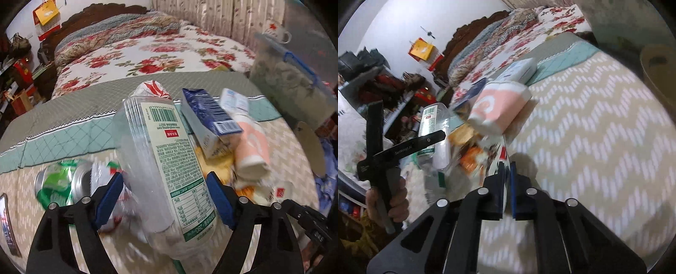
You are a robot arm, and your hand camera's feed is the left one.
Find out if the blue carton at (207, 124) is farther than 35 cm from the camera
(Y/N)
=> N.
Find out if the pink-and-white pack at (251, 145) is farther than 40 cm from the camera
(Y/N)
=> N.
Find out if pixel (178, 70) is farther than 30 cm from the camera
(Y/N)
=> Y.
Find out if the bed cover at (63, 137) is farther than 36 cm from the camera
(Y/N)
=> N.
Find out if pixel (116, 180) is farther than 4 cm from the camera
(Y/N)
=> Y.
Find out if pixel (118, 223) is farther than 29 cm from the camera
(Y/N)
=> N.
